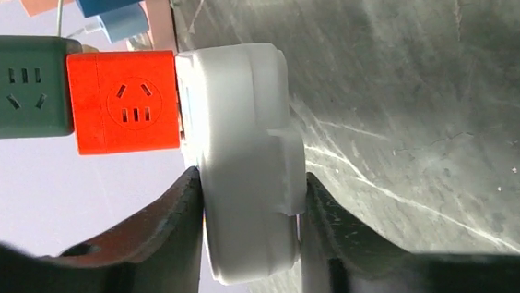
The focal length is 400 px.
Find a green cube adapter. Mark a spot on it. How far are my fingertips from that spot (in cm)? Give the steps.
Where the fingertips would meet: pixel (258, 178), depth ≈ 14.9 cm
Green cube adapter: pixel (7, 68), depth ≈ 20.0 cm
Ahead = object depth - fingertip depth = 20.0 - 14.9 = 5.1 cm
Right of the fingertips ≈ -12.9 cm
Down from the fingertips ≈ -4.9 cm
Distance = sqrt(ahead^2 + right^2 + down^2) = sqrt(5.1^2 + (-12.9)^2 + (-4.9)^2) = 14.7 cm
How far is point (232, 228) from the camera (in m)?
0.12
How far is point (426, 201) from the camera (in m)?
0.17
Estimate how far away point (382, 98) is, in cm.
17.1
